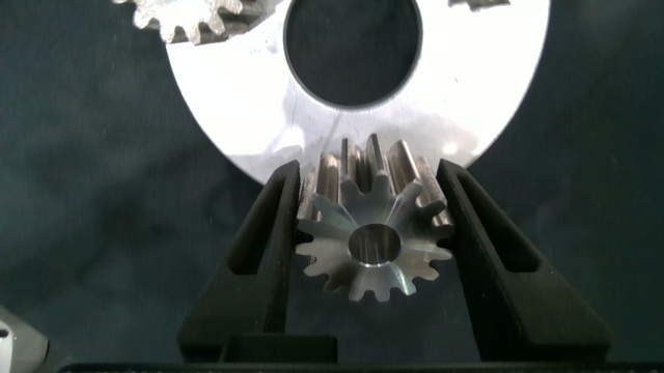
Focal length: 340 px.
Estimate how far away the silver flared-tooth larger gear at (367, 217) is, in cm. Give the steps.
Physical span ≈ 4.4 cm
Opposite edges: (298, 213), (451, 222)
Span in the image = √((451 − 298)² + (222 − 213)²) = 153 px
Distance = focal length × physical span ÷ span in the image = 340 × 4.4 ÷ 153 = 9.8 cm
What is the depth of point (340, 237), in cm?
9.9
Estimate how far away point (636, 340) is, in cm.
19.7
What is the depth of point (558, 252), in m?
0.171
